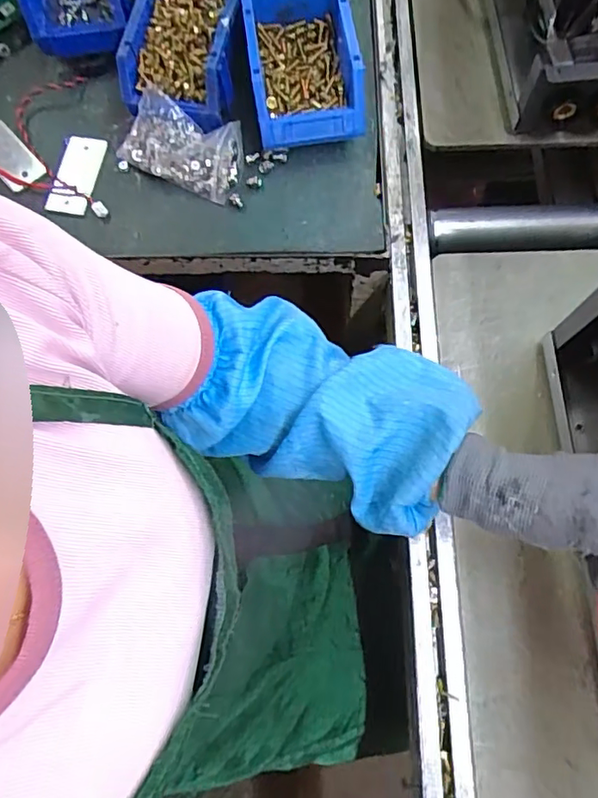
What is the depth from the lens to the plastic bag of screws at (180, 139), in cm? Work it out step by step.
Opposite edges: (132, 124), (242, 172)
Real size parallel to the image plane ≈ 12.4 cm
Size in pixels = √((242 − 132)² + (172 − 124)²) = 120 px
Focal length ≈ 550 px
Depth = focal length × real size / size in pixels = 550 × 12.4 / 120 = 56.8 cm
